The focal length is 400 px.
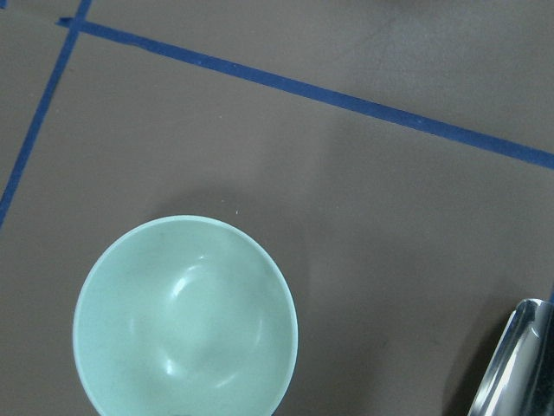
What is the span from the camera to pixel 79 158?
0.311 m

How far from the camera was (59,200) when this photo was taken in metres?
0.310

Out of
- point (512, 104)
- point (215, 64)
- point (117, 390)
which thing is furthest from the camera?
point (215, 64)

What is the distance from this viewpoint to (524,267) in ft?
0.855

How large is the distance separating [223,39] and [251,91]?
0.048 metres

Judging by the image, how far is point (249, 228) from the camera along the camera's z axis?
28.9 centimetres

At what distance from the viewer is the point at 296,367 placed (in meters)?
0.275

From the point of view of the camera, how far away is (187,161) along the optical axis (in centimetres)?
30.0

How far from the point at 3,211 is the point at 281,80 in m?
0.241

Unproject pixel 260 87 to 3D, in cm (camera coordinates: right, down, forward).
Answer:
(-1.3, -8.8, 29.8)

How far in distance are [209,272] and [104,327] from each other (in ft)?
0.248

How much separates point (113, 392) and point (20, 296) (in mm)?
123

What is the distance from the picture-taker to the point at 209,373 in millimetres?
276

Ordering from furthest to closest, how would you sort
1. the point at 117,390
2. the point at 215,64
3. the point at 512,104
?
the point at 215,64 > the point at 512,104 > the point at 117,390

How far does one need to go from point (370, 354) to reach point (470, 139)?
6.34 inches

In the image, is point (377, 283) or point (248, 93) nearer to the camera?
point (377, 283)

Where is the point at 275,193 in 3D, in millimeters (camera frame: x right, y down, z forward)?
(-2, -9, 288)

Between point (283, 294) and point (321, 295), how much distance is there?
50mm

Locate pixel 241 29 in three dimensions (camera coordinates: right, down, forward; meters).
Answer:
(-0.027, -0.135, 0.304)

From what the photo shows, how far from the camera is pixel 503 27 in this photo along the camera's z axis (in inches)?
10.94

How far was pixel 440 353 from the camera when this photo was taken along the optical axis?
0.860 feet

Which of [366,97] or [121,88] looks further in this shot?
[121,88]
